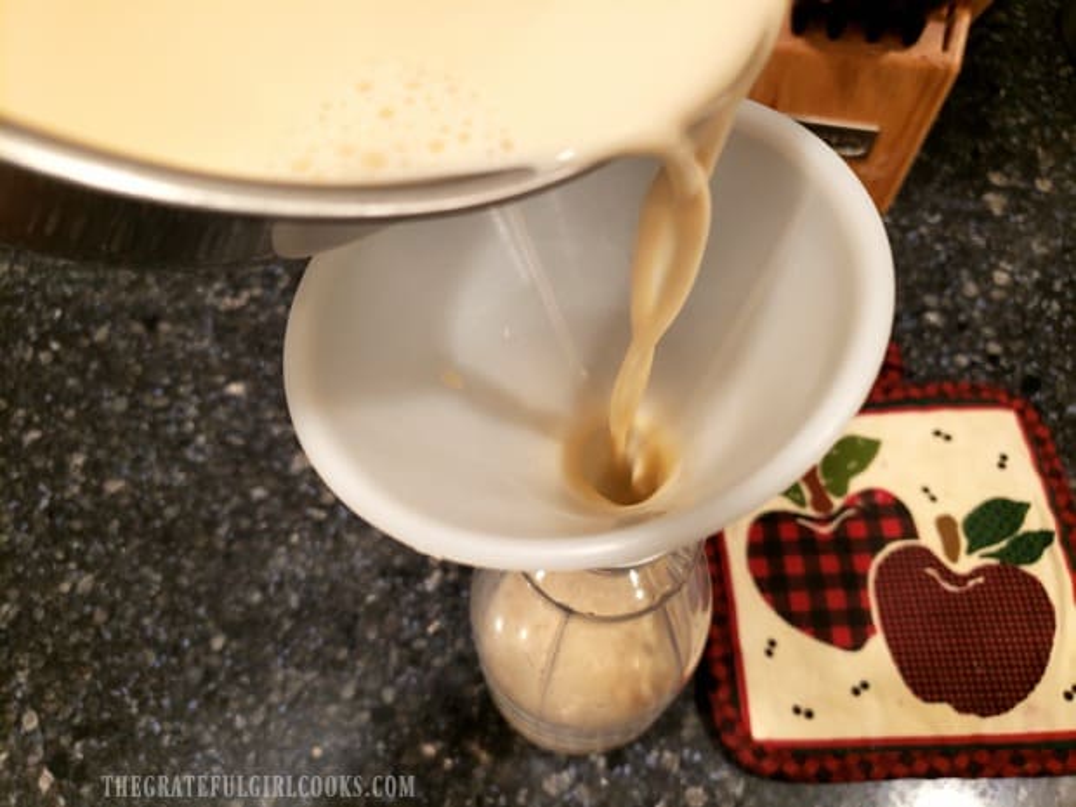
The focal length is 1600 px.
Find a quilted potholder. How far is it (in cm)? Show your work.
Pixel: (903, 599)
Edge pixels: (788, 776), (1028, 405)
Apparent size = sqrt((1028 - 788)^2 + (776 - 405)^2) = 442 px
Physical size ≈ 21.0 cm
Depth = focal length * physical size / apparent size = 1600 * 21.0 / 442 = 76.0 cm
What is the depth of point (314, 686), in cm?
75.6
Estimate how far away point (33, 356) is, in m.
0.841
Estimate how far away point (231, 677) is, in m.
0.758
